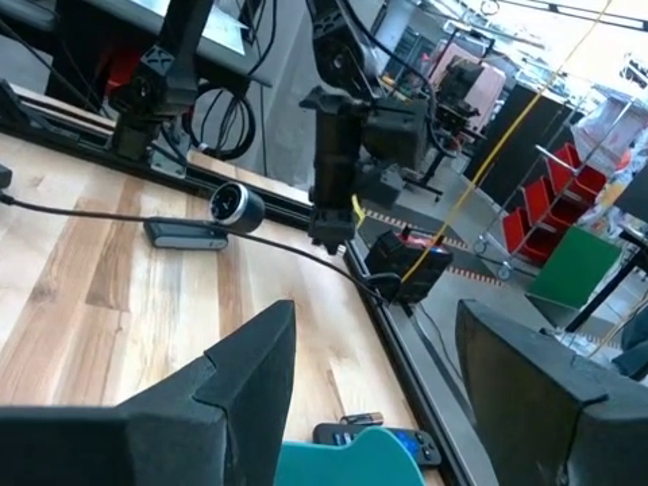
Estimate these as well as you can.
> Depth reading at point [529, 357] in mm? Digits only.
71
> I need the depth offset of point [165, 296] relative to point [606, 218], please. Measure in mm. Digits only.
-3362
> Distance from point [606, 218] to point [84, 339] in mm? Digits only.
4429
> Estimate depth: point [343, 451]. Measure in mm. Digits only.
339
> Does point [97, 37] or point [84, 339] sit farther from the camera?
point [97, 37]
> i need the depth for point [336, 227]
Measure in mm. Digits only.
526
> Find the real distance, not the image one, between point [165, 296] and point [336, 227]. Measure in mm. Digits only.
209
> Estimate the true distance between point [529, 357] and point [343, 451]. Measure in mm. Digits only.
306
